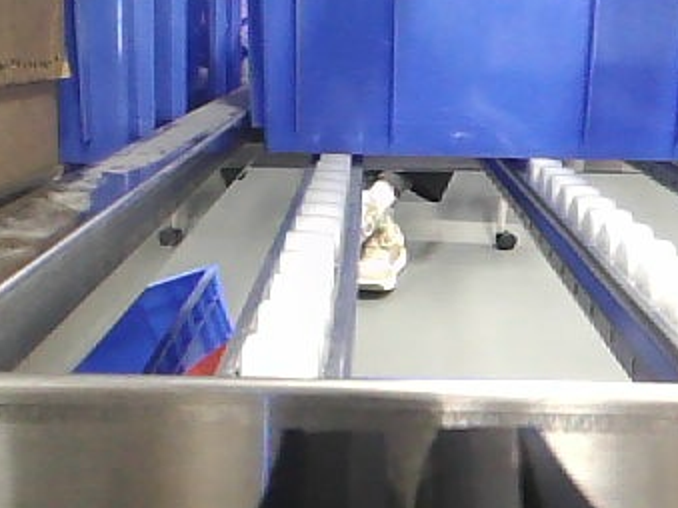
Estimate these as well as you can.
Give me the depth of pixel [483, 113]. 717mm.
Give me the depth of pixel [175, 413]. 212mm.
Give me the depth of pixel [605, 435]. 212mm.
Give me the depth of pixel [601, 397]. 212mm.
Give me the depth of pixel [291, 461]. 102mm.
Give me the depth of pixel [459, 449]. 101mm.
what depth is pixel [469, 89] at Pixel [469, 89] sits about 711mm away.
